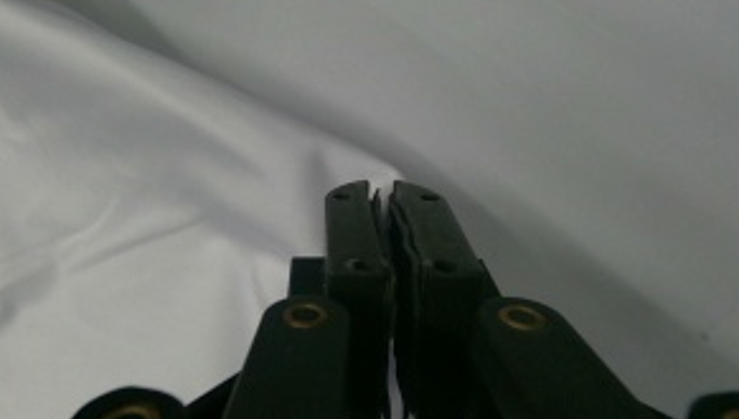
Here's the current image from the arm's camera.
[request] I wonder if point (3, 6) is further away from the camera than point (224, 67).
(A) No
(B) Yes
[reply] A
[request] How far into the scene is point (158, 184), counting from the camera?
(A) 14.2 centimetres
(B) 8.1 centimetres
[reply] A
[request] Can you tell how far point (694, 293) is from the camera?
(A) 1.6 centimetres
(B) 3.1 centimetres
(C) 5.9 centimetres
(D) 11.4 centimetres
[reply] D
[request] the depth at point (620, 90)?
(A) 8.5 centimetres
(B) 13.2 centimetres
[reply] B
